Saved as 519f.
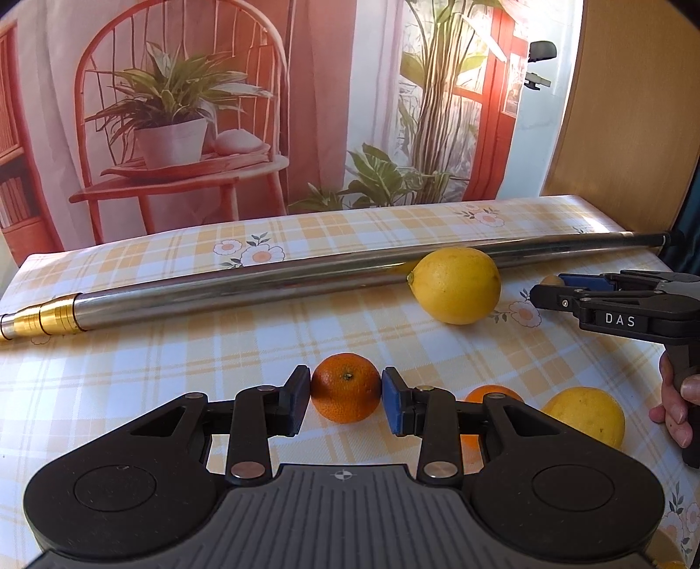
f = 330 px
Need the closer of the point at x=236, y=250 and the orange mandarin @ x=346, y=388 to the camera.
The orange mandarin @ x=346, y=388
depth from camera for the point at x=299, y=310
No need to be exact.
Approx. 9 in
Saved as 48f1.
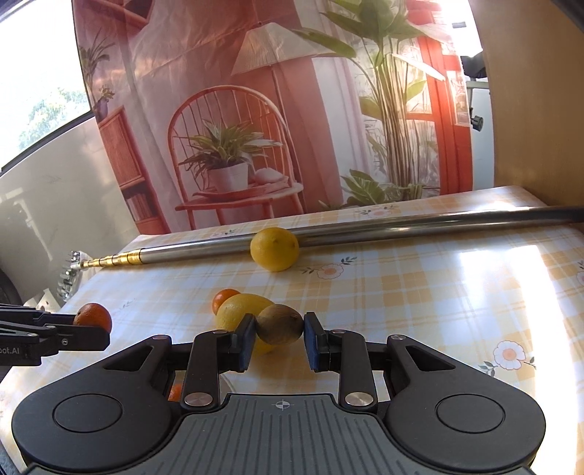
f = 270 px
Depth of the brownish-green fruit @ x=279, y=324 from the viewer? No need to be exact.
Approx. 5 in
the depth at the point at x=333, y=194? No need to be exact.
Approx. 30 in
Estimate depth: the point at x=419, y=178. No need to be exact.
Approx. 25 in
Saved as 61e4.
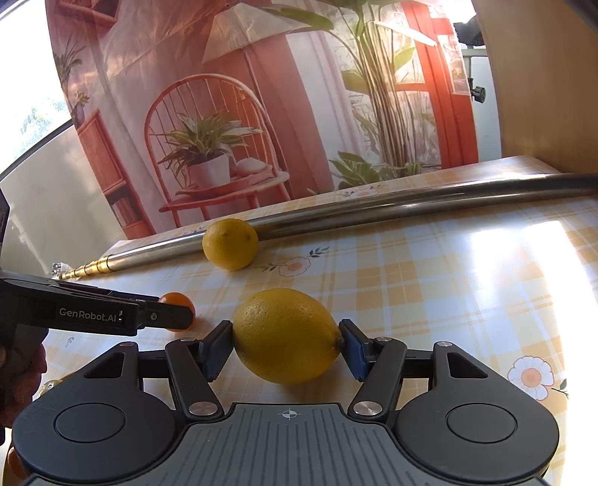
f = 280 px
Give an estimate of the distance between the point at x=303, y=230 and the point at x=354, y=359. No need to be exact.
Approx. 8 in
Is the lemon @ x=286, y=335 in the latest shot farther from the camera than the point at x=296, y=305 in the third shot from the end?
No
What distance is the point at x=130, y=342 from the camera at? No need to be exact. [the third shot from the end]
Approx. 8 in
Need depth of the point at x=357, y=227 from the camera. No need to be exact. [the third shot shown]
Approx. 11 in
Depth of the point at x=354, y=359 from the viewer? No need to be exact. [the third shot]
Approx. 4 in
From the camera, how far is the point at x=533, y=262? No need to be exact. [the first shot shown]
Approx. 11 in
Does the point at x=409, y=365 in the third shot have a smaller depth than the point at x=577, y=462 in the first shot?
No
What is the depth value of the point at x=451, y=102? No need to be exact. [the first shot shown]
Approx. 22 in
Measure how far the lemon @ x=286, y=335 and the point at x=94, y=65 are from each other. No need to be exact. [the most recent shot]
Approx. 41 in
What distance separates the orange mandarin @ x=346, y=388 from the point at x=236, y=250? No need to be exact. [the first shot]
Approx. 8 in
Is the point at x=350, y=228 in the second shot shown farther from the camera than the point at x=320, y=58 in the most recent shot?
No
